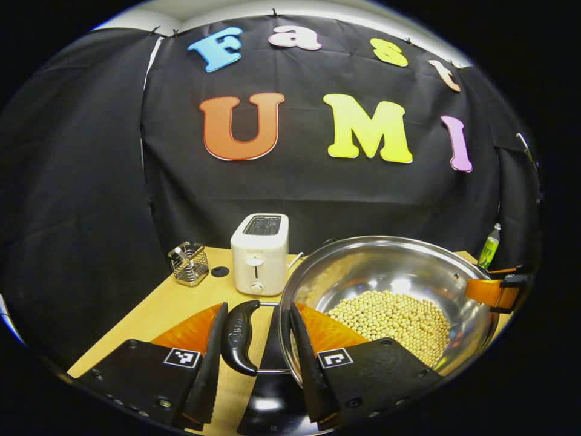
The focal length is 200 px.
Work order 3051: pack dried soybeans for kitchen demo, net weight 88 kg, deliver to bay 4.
Question: Can you tell how far the white toaster @ x=260, y=253 is from the camera? Reply in plain English.
Answer: It's 36.7 centimetres away.

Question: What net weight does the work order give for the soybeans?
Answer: 88 kg

Question: Is the gap between the camera and the shiny steel pot @ x=393, y=272 smaller than 40 centimetres?
Answer: yes

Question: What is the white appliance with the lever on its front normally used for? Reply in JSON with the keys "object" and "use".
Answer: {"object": "toaster", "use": "toasting slices of bread"}

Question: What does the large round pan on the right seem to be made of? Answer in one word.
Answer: Metal

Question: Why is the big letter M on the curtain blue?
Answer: The letter M on the curtain is actually yellow, not blue.

Question: So how far is the white toaster @ x=260, y=253 from the shiny steel pot @ x=393, y=272? Reply in plain English.
Answer: Just about 24.4 centimetres.

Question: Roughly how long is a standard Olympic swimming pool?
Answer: A standard Olympic swimming pool is 50 metres long.

